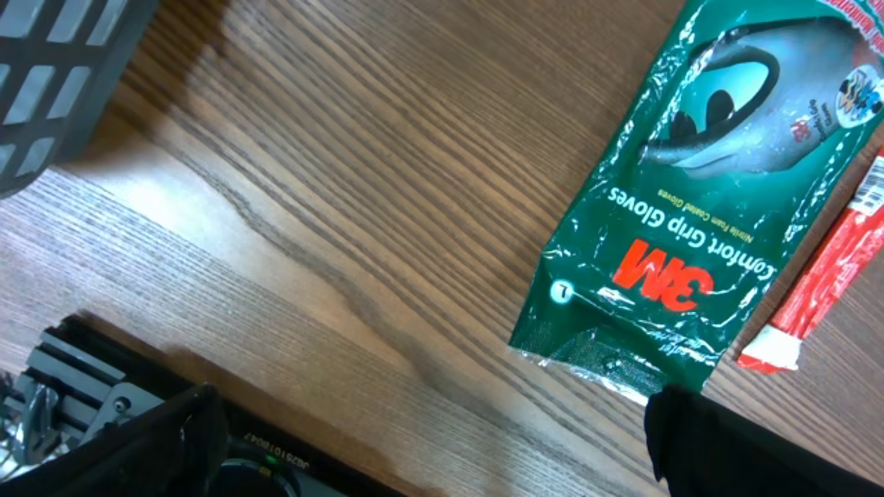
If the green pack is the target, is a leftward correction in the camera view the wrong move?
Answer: Yes.
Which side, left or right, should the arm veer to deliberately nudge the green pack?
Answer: Right.
